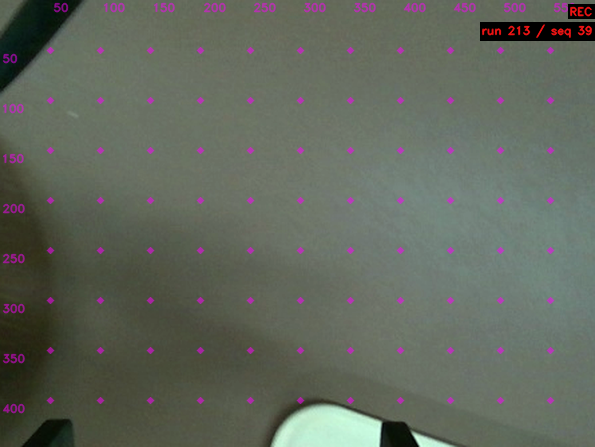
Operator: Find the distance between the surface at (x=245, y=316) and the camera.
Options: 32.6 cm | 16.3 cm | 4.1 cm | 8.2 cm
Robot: 32.6 cm
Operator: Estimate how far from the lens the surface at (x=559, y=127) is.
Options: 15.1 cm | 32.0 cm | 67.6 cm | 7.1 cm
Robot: 32.0 cm
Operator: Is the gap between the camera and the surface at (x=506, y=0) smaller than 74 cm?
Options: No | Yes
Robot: Yes
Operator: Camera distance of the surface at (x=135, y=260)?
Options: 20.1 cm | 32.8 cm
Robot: 32.8 cm
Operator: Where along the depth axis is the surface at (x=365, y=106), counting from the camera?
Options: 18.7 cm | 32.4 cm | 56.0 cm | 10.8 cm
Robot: 32.4 cm
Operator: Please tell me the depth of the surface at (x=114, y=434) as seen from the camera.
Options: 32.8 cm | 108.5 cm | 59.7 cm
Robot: 32.8 cm
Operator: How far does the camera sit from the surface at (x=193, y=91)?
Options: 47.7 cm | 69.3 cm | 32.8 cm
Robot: 32.8 cm
